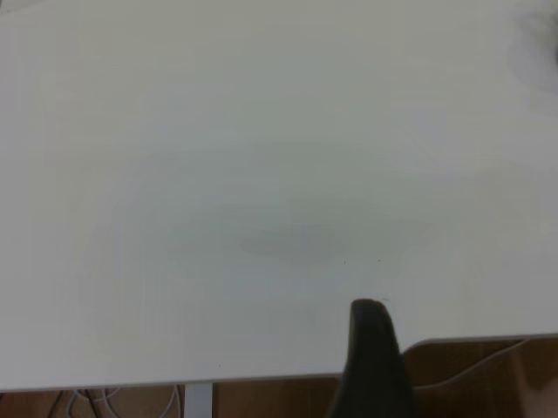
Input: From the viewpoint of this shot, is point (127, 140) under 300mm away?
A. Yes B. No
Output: B.
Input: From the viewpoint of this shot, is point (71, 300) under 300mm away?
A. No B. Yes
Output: A.
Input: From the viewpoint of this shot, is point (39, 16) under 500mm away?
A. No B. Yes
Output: A.
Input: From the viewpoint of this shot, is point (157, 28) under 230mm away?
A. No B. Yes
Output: A.
